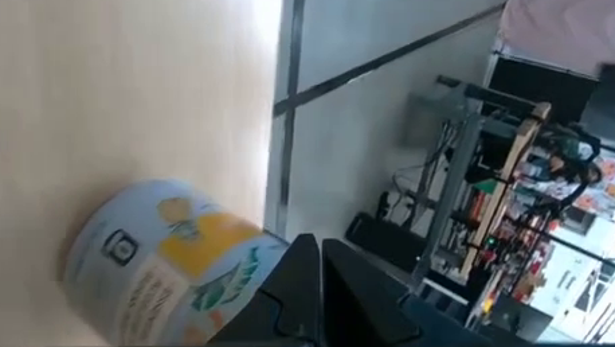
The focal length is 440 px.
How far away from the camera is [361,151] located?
9.814 ft

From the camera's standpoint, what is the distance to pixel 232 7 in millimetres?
147

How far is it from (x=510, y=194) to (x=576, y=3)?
5.928 feet

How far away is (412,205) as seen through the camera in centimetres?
408.9

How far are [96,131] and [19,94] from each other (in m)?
0.024

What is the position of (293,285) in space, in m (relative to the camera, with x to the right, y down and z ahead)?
(-0.003, 0.020, 0.077)

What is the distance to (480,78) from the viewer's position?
473.9cm

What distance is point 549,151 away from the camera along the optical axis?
334.1 cm

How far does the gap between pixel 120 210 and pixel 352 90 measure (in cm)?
243.4

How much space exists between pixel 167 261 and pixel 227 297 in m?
0.021

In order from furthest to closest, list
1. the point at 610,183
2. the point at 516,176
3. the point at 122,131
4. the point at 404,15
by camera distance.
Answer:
1. the point at 610,183
2. the point at 516,176
3. the point at 404,15
4. the point at 122,131

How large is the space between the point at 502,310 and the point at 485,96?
6.207 ft

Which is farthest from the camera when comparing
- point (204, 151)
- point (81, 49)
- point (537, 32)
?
point (537, 32)

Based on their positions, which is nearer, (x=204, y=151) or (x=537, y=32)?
(x=204, y=151)

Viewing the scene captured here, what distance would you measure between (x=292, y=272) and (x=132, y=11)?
8.5 centimetres

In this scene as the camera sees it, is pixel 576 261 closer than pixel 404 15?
No

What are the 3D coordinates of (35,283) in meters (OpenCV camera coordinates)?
(-0.081, 0.033, 0.125)

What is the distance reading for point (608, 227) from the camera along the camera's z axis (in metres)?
3.739

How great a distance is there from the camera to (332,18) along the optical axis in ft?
6.600

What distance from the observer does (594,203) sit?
378.0 cm

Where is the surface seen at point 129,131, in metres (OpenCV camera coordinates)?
(-0.055, -0.013, 0.132)

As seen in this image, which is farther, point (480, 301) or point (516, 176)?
point (480, 301)

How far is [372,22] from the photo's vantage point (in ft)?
7.656
